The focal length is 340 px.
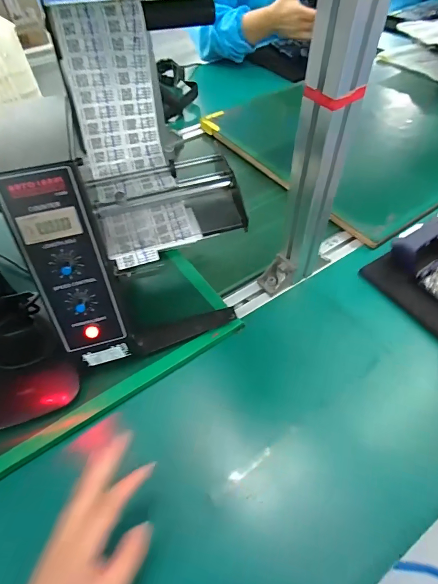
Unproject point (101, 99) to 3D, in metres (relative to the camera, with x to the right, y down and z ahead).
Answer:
(-0.119, -0.194, 0.357)

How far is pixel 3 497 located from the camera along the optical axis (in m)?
0.351

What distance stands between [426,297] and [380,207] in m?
0.696

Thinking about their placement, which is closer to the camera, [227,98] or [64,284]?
[64,284]

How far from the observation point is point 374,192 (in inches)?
42.12

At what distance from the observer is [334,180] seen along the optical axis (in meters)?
0.384

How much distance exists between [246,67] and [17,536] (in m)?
1.208

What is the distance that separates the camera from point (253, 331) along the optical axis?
468 millimetres

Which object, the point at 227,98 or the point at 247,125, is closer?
the point at 247,125

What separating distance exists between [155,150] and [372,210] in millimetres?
892

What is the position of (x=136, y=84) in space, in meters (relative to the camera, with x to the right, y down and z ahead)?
(-0.085, -0.215, 0.366)

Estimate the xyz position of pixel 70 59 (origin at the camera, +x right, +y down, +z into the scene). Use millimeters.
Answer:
(-140, -220, 336)

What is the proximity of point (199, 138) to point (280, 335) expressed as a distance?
0.538 metres

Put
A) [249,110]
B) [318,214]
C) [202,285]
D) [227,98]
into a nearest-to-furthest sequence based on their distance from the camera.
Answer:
[318,214] → [202,285] → [249,110] → [227,98]

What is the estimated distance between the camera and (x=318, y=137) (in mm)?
339

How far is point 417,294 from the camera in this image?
46.9 cm

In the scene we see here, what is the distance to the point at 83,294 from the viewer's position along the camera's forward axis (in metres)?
0.342

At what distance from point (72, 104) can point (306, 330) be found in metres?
0.377

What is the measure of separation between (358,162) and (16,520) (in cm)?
114.7

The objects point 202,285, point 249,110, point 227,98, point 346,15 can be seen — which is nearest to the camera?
point 346,15

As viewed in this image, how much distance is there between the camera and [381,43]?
1050mm

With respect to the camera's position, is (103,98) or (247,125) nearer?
(103,98)

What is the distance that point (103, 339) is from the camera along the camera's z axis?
0.367m
